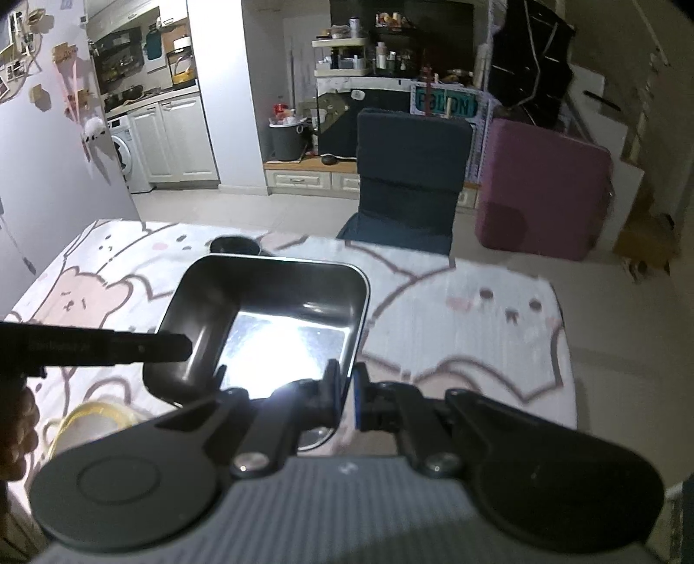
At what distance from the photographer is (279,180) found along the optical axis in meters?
2.151

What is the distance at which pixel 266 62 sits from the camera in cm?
171.7

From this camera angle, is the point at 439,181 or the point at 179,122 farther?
the point at 179,122

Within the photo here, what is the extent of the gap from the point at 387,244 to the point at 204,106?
1.780 metres

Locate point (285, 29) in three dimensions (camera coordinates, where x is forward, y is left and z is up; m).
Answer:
(1.694, 0.440, 1.907)

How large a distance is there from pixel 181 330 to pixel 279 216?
6.388ft

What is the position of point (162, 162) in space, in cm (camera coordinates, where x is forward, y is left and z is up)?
(229.3, 160.3, 115.4)

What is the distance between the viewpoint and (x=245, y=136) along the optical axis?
1947mm

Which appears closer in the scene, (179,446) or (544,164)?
(179,446)

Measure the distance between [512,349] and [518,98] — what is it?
5.157 ft

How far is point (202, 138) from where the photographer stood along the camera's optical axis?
2058mm

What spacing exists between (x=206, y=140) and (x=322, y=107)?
94.2 cm

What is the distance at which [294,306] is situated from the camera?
0.181 meters

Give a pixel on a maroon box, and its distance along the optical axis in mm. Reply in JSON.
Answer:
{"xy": [542, 190], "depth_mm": 1459}

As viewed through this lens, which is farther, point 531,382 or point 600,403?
point 600,403

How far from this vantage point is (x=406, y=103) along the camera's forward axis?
63.52 inches

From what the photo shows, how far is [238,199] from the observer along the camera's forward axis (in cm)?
221.7

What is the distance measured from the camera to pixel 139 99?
2005 mm

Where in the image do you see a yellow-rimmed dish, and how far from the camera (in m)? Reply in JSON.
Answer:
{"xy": [87, 416], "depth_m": 0.284}

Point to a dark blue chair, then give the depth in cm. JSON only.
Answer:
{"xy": [412, 173], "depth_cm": 102.8}
